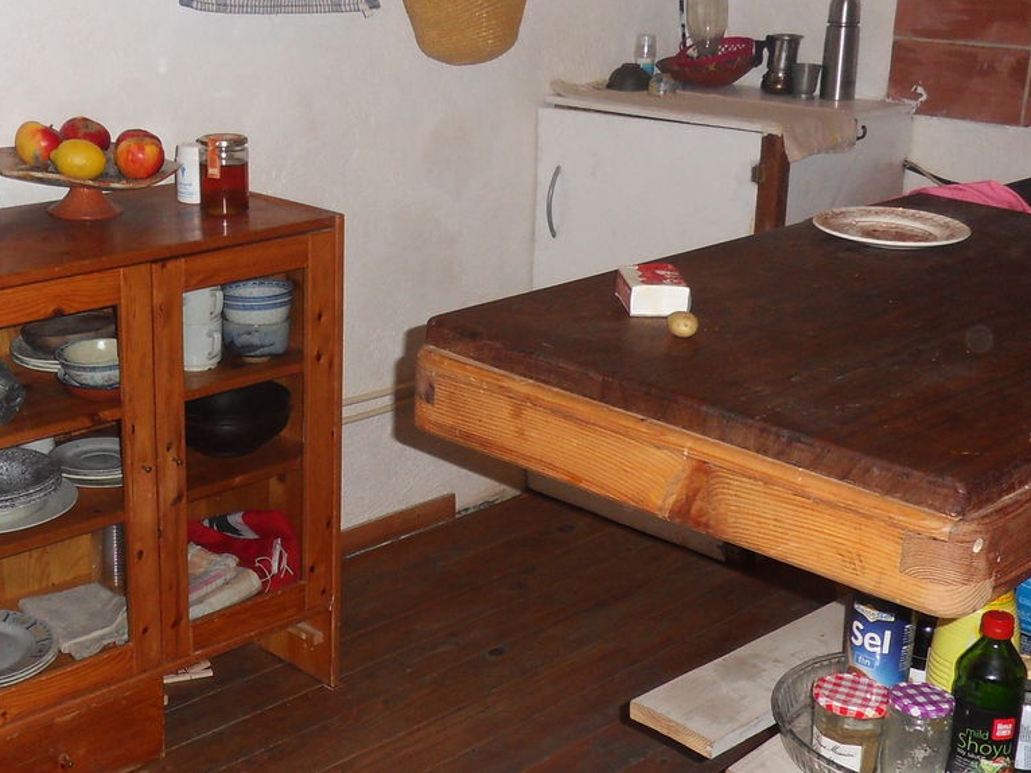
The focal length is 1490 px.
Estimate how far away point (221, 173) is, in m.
2.24
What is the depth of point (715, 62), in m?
3.34
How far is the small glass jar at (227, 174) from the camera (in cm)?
228.3
